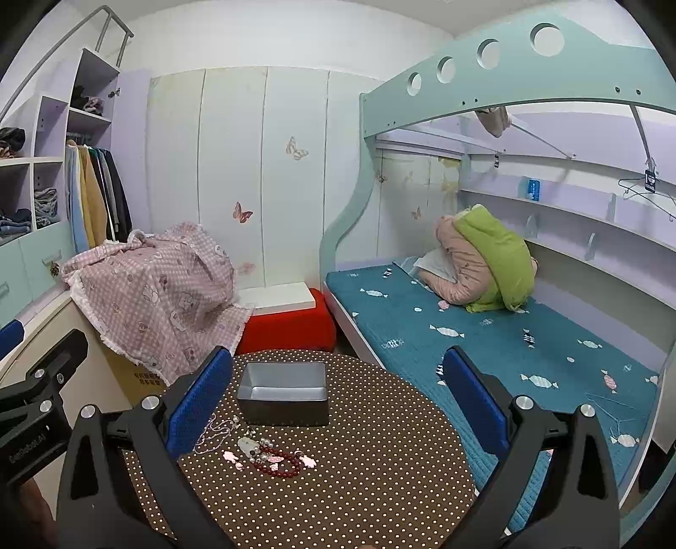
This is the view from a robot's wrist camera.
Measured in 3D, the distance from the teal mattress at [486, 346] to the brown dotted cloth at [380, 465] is 89.6 centimetres.
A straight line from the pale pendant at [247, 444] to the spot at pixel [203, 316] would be 97.9 centimetres long.
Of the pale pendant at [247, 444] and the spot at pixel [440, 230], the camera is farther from the spot at pixel [440, 230].
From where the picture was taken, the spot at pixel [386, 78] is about 141.8 centimetres away.
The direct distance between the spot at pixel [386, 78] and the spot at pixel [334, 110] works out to 48.6 centimetres.
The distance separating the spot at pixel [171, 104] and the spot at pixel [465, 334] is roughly 206.1 centimetres.
